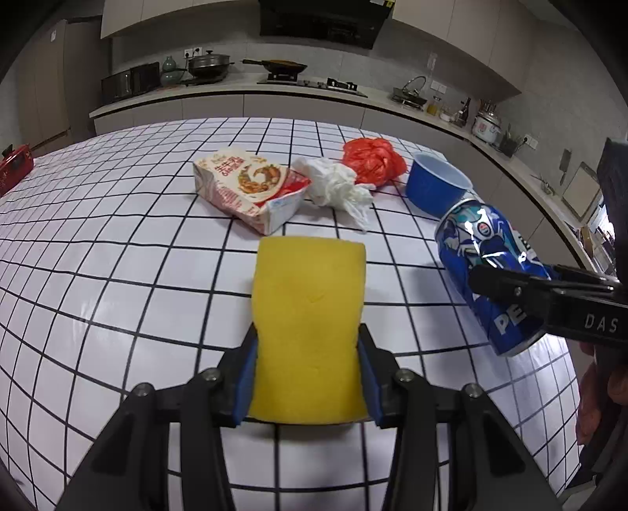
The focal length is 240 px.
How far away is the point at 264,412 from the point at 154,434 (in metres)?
0.054

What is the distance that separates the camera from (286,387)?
0.320ft

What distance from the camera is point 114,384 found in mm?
97

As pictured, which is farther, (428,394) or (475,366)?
(475,366)

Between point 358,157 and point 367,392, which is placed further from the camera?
point 358,157

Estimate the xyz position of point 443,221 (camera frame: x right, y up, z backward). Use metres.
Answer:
(0.099, 0.034, -0.152)

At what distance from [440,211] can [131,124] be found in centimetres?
196.5

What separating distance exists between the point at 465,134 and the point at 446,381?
196.1cm

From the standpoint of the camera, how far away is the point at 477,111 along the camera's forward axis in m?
1.503

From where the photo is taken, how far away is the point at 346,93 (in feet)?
4.011

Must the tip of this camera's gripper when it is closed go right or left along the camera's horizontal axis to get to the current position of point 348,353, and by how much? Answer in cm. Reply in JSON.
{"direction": "right", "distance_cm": 1.9}

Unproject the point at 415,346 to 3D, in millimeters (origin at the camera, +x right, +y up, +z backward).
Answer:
(73, -51, -143)

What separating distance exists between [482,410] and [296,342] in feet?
0.270

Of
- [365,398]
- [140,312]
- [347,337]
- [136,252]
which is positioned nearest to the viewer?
[365,398]

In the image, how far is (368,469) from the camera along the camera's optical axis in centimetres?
9.1

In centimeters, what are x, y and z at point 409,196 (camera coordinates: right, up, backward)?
(12.5, 8.7, -26.4)

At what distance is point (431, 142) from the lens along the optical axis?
1.399 meters

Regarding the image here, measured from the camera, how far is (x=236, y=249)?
0.178 meters

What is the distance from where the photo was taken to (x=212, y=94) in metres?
1.156

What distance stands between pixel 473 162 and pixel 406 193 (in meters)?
1.642

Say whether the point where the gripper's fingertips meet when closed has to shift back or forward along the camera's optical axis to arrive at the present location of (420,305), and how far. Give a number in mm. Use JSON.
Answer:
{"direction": "forward", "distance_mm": 35}

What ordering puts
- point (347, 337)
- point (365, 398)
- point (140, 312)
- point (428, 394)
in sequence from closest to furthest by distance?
point (428, 394) → point (365, 398) → point (347, 337) → point (140, 312)

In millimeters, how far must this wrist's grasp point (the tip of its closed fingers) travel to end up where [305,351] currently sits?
27

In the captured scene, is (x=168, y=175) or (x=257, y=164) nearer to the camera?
(x=257, y=164)

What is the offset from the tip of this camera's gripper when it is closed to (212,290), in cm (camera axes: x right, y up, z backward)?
(-6.2, 2.0, -2.1)

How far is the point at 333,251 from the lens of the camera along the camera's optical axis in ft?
0.427

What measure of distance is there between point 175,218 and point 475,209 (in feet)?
0.798
